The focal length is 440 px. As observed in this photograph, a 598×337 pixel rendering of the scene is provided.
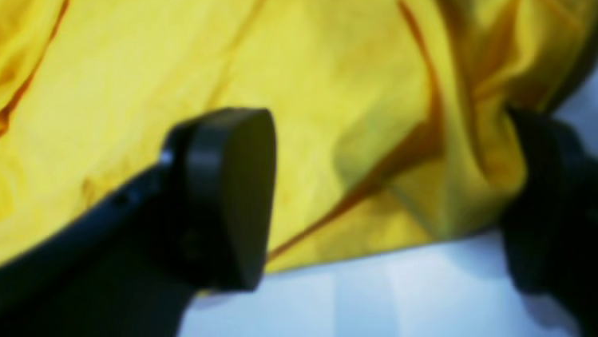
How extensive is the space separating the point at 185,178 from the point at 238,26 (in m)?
0.107

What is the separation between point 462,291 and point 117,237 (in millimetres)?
90

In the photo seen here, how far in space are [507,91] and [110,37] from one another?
27.8 cm

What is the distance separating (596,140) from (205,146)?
87 mm

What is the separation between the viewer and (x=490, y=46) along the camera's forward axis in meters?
0.096

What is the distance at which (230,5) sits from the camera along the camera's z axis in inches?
6.90

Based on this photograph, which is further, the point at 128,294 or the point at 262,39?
the point at 262,39

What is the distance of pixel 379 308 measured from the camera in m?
0.141

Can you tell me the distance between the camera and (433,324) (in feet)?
0.412

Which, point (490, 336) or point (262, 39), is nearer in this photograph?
point (490, 336)

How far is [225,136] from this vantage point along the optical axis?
3.28 inches

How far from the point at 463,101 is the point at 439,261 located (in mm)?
52

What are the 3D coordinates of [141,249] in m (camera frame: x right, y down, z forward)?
(-0.025, 0.013, 0.079)

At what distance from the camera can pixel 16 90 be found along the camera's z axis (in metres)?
0.452

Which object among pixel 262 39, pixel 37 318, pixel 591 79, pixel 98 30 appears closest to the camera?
pixel 37 318

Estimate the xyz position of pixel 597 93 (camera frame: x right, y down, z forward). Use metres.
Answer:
(0.070, -0.018, 0.091)

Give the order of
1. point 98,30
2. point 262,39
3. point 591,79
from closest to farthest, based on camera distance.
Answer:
point 591,79 → point 262,39 → point 98,30

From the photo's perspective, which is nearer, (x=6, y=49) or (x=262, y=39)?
(x=262, y=39)

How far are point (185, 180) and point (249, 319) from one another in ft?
0.419

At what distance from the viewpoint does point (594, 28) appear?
8.9 centimetres

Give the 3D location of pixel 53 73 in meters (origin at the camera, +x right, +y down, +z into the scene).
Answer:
(-0.191, -0.076, 0.391)

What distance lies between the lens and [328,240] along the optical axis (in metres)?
0.155

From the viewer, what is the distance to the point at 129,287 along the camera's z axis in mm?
76
